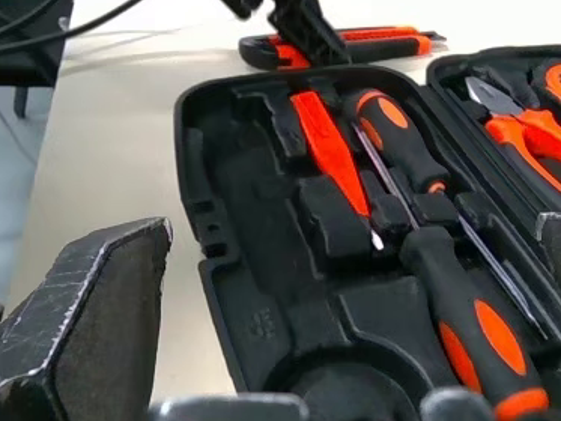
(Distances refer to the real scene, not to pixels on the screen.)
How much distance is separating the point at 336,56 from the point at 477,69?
0.092 m

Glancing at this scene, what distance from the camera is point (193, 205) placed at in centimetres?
26.0

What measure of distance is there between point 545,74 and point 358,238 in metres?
0.188

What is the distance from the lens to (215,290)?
9.03 inches

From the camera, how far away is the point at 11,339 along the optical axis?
0.061 metres

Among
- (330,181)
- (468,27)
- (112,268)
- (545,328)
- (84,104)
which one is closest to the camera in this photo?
(112,268)

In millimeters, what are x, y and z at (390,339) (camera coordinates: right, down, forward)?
(41, 47, 218)

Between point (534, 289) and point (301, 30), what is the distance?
22.7 cm

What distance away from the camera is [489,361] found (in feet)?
0.683

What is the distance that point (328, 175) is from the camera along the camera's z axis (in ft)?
0.955

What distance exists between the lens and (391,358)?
8.38 inches

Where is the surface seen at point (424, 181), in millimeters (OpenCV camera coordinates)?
(71, -15, 288)

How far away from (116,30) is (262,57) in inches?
4.91

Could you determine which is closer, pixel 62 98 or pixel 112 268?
pixel 112 268

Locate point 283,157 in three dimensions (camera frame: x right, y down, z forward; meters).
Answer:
(0.002, -0.028, 0.315)

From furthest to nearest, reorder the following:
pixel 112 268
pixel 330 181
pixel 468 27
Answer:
pixel 468 27 > pixel 330 181 > pixel 112 268

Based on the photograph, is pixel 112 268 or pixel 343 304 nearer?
pixel 112 268

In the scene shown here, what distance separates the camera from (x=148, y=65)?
41.0 centimetres

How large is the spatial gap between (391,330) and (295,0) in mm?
231

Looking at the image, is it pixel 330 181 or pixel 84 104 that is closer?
pixel 330 181

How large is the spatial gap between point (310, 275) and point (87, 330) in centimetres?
19.8

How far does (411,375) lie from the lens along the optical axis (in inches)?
8.17

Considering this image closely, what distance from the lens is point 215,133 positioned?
335 millimetres
